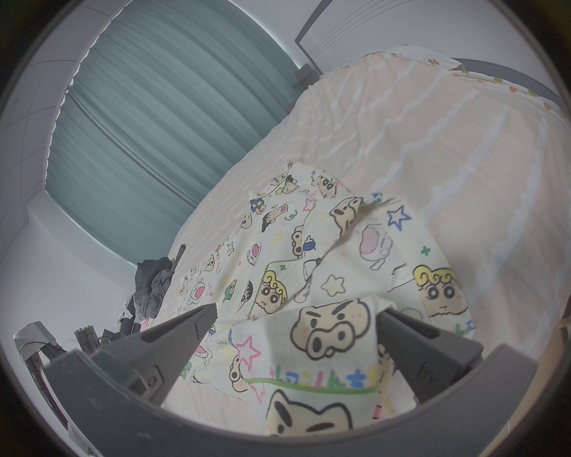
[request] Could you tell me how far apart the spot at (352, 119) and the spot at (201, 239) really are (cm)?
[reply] Approximately 64.8 centimeters.
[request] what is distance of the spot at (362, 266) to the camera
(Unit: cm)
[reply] Approximately 13.6 centimeters.
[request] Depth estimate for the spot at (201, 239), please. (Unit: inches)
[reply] I'd say 23.2 inches.
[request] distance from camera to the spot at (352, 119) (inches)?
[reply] 11.0 inches, roughly.
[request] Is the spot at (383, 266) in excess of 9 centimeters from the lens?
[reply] yes
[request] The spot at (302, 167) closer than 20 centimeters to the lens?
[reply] no
